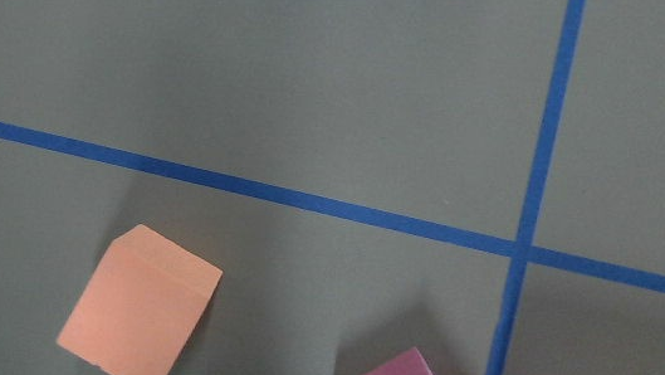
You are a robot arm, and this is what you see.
What's the grasp width for the orange cube, in cm? Tell me briefly. Answer: roughly 5.9 centimeters
Find the distance between the orange cube and the camera. (Unit: cm) Tell me briefly. Answer: Depth: 30.3 centimeters.
